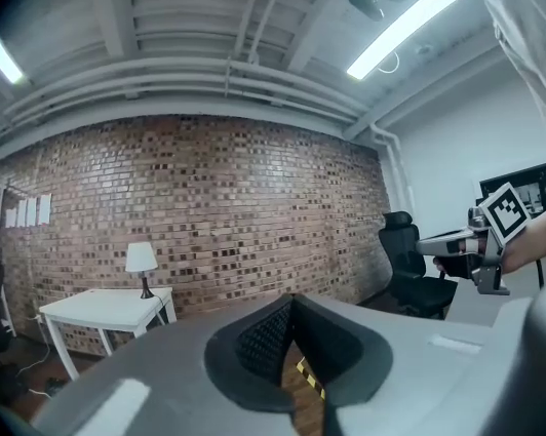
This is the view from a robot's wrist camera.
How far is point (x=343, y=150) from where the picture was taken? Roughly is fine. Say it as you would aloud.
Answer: One hundred ninety-five centimetres
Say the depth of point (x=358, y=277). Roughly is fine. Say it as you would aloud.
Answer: One hundred seventy centimetres
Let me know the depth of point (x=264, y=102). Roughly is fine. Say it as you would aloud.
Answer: One hundred sixty-four centimetres
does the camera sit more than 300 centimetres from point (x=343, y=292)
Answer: No
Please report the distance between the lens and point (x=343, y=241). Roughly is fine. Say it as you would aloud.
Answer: One hundred sixty-nine centimetres
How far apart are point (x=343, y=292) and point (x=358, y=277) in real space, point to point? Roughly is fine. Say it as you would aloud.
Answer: Thirty-one centimetres
